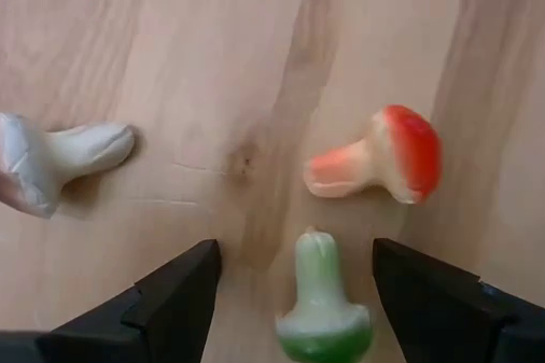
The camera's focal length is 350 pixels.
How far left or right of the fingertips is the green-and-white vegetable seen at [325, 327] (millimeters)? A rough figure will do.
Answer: right by 7 millimeters
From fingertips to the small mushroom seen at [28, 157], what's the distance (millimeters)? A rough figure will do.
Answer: ~76 millimeters
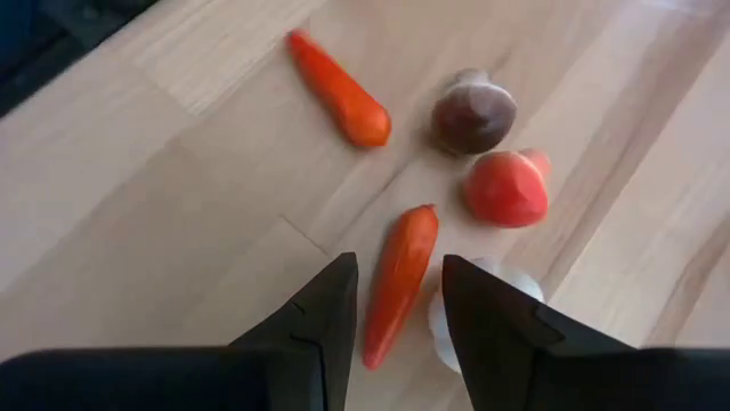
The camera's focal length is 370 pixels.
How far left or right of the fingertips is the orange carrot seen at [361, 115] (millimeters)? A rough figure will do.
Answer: left by 13 millimeters
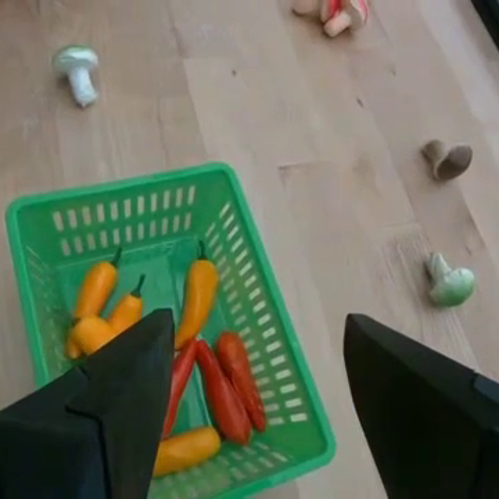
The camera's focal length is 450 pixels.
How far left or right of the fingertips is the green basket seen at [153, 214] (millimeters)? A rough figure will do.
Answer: left by 49 millimeters
